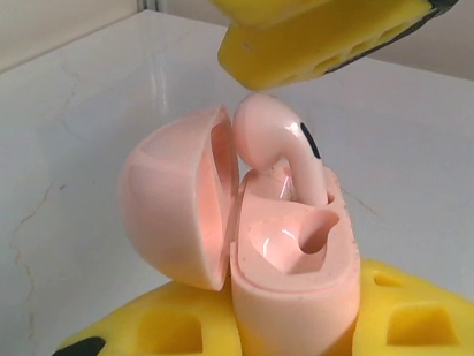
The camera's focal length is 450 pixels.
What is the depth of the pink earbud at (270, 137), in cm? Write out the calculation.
Real size ≈ 2.1 cm
Endpoints: (236, 112), (324, 178)
Size in the image = √((324 - 236)² + (178 - 112)²) = 110 px
Distance from the camera = focal length × real size / size in the image = 450 × 2.1 / 110 = 8.6 cm
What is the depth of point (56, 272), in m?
0.32
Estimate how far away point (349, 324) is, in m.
0.07
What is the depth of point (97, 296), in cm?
30.1
